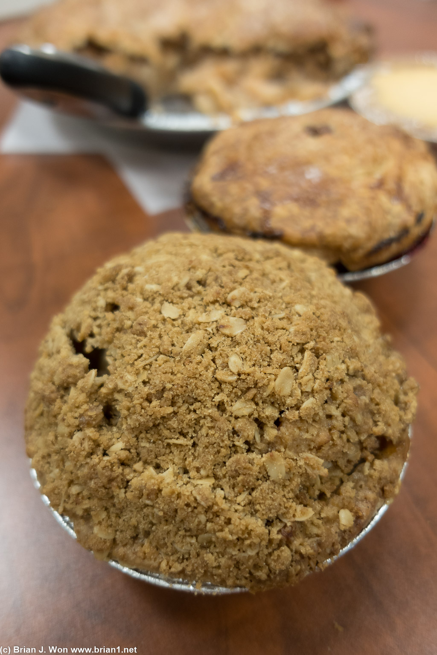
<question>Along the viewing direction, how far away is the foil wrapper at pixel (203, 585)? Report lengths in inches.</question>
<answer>7.5 inches</answer>
